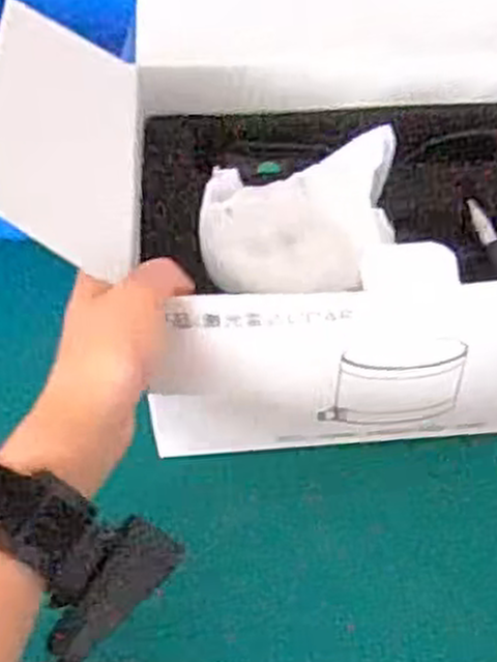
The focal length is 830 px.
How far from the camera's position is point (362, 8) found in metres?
0.622

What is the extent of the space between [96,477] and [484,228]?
0.875 feet

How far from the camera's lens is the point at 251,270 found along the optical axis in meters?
0.441

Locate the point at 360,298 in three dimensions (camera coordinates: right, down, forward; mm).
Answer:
(54, -13, 397)

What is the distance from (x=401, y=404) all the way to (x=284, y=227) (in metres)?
0.114

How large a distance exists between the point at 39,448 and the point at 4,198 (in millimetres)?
119

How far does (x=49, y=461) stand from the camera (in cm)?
33.8

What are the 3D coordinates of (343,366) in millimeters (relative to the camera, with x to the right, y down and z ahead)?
(50, 20, 429)

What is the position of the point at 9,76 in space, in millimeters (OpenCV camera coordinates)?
(-120, -126, 460)

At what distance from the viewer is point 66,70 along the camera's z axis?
494mm

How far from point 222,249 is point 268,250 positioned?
2.5cm

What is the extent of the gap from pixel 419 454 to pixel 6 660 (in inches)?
15.27

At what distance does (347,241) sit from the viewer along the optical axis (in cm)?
43.7

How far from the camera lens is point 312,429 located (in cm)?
46.8

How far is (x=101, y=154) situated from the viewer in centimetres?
45.8

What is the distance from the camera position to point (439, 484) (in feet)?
2.093

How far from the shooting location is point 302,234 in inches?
17.55
